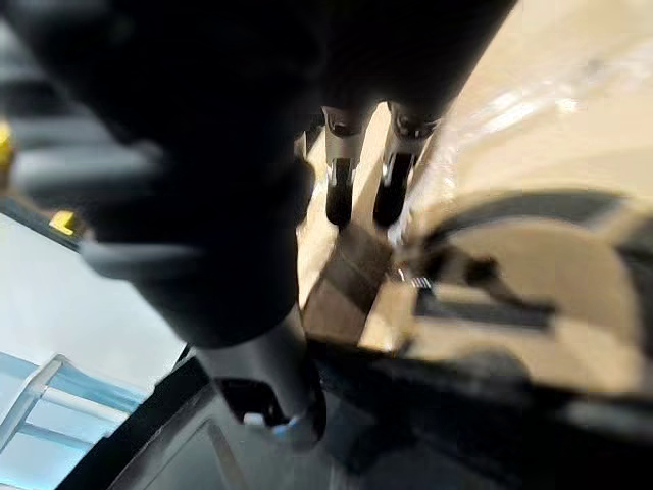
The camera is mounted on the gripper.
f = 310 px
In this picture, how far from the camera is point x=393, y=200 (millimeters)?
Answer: 150 mm.
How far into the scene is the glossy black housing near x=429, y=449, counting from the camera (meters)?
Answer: 0.077 m.
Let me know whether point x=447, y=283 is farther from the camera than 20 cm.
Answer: No.
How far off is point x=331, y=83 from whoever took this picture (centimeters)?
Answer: 8.3 cm.
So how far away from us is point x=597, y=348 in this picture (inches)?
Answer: 2.4 in.
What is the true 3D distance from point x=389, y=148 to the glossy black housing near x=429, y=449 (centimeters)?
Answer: 10.8 cm.
